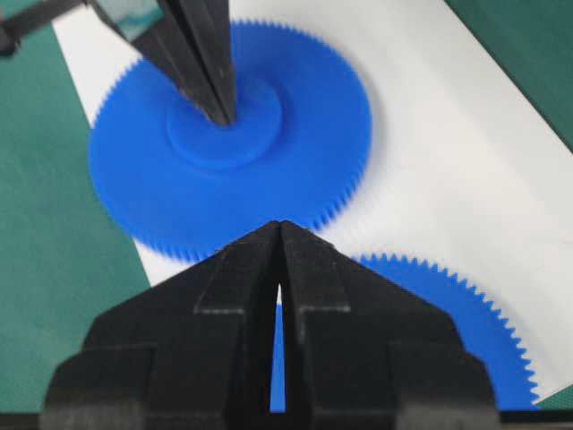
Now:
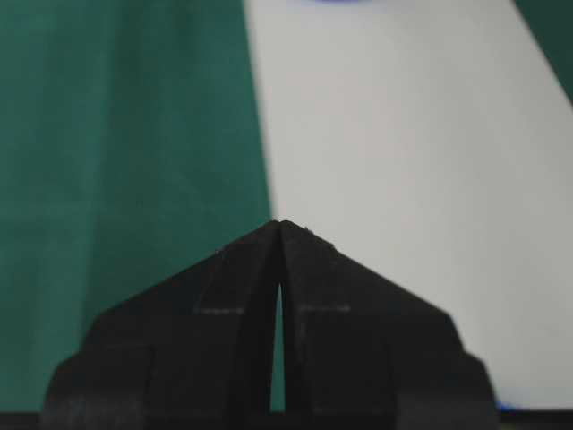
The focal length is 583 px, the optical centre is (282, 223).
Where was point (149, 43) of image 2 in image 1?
out of view
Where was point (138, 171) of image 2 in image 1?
out of view
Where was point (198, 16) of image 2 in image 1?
out of view
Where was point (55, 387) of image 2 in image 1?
on the gripper
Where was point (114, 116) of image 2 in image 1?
out of view
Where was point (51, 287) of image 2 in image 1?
out of view
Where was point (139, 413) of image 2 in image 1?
on the gripper
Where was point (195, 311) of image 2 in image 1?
on the gripper
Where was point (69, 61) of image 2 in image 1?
out of view
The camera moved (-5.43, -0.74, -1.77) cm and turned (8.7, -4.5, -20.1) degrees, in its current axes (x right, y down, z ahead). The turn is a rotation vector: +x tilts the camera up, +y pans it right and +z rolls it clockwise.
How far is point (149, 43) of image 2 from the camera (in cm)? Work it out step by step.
Match in image 1: out of view, so can't triangulate
Depth by eye ≈ 44.6 cm
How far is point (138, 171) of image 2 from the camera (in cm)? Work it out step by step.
Match in image 1: out of view, so can't triangulate
Depth by eye ≈ 37.5 cm
